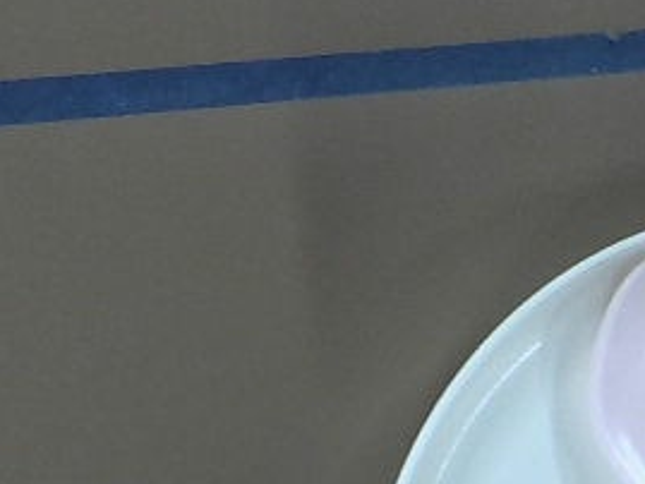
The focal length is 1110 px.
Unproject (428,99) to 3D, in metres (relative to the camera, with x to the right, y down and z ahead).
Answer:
(0.024, -0.032, 0.252)

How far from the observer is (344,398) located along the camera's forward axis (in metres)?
0.25

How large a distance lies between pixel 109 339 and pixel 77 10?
0.07m

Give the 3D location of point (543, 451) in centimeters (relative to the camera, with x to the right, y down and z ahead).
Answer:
(4.7, 4.5, 24.7)

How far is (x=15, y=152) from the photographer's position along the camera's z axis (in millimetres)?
235

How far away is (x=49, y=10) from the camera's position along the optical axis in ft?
0.78

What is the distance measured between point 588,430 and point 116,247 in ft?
0.36

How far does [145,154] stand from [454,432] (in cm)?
8.9

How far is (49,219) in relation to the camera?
0.24 meters

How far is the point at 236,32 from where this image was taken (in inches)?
9.61

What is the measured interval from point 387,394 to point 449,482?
0.074 ft

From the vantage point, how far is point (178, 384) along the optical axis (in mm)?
241

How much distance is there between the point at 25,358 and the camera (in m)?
0.23

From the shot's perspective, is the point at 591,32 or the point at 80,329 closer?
the point at 80,329

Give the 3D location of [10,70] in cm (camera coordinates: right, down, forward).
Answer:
(-6.7, -3.7, 23.6)

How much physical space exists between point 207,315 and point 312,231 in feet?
0.10

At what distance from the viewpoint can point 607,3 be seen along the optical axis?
25.9 cm

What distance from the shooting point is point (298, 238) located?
0.25m

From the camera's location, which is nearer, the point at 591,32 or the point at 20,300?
the point at 20,300
